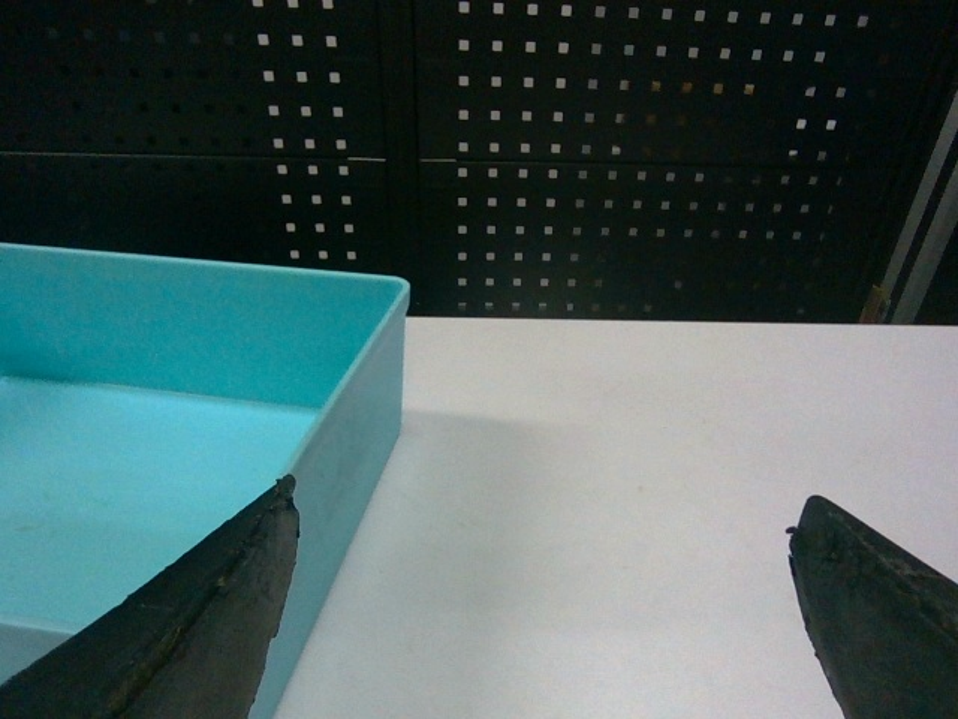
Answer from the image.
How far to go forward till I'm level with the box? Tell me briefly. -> Measured along the approach axis, the fingertips are short of the box by 275 mm.
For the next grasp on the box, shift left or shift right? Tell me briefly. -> Relative to the gripper, the box is on the left.
